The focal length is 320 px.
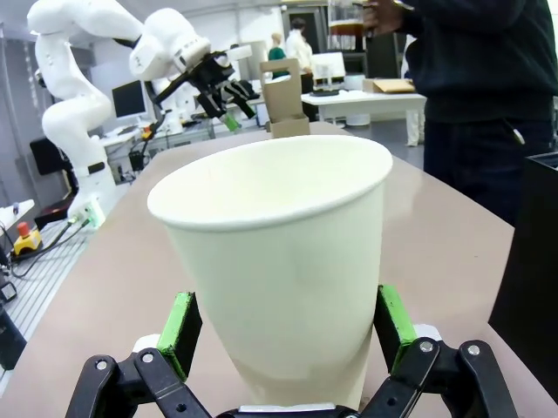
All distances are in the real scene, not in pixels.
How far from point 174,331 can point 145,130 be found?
2.655 metres

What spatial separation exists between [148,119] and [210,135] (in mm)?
1154

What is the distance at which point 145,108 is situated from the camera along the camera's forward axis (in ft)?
9.496

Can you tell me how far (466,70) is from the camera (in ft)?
1.396

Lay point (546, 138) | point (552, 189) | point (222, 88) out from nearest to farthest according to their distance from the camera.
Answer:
point (552, 189) → point (546, 138) → point (222, 88)

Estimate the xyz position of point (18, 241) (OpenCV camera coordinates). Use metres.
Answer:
(-0.805, 0.078, 0.746)

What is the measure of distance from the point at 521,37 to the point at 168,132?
7.313 feet

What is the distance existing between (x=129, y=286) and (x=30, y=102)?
4777mm

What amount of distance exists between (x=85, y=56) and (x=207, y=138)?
5082mm

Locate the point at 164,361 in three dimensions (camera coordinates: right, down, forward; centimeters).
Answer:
(-3.6, 4.5, 8.8)

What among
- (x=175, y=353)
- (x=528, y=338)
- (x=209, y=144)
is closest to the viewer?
(x=175, y=353)

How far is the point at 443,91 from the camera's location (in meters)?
0.489

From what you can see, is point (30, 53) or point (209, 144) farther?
point (30, 53)

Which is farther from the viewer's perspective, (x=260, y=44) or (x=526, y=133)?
(x=260, y=44)

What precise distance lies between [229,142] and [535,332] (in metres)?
0.955

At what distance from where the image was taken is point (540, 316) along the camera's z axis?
6.14 inches

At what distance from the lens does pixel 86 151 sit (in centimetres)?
77.7

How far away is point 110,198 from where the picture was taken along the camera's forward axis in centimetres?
86.3

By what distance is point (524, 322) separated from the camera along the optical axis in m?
0.173

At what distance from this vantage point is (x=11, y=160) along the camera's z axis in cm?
301.9

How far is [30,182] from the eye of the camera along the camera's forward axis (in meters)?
3.346

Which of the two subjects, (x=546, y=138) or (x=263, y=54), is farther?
(x=263, y=54)

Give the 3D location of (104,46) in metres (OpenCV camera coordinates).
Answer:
(-3.611, -3.521, 5.216)
